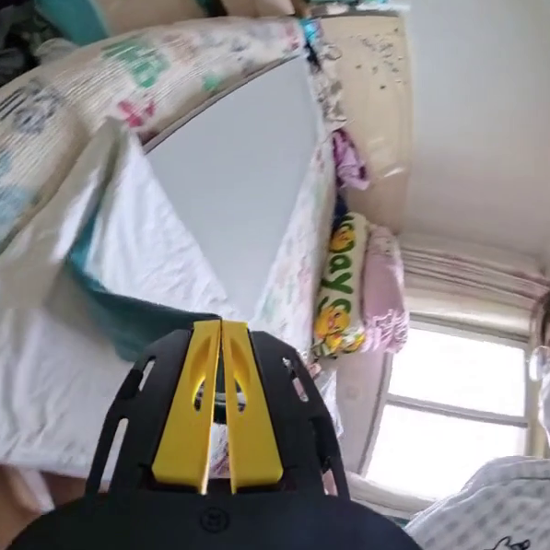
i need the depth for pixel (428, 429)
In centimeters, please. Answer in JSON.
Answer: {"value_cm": 166.4}
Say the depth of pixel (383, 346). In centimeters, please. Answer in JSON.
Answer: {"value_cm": 166.3}
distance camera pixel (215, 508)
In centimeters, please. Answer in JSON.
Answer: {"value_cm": 4.0}
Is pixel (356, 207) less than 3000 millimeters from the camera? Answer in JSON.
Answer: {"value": true}
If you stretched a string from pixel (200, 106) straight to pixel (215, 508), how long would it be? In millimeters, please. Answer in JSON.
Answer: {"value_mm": 515}
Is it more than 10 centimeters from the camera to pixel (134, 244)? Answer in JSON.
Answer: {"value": true}
